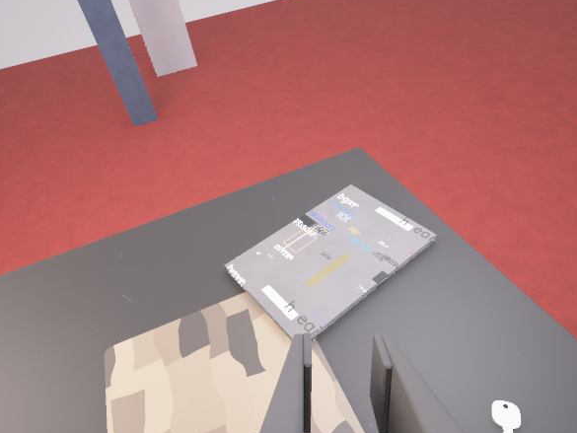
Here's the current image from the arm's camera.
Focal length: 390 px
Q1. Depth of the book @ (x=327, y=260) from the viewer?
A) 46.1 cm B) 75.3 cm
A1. A

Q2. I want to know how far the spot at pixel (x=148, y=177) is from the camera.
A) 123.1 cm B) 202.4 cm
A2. B

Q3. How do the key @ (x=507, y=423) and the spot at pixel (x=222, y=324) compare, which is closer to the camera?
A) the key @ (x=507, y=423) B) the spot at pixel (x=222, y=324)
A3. A

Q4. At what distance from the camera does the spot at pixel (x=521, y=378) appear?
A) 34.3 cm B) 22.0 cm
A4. A

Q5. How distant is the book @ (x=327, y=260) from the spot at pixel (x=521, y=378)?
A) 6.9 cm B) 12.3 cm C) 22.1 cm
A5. C

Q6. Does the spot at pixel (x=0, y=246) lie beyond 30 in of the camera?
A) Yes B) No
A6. A

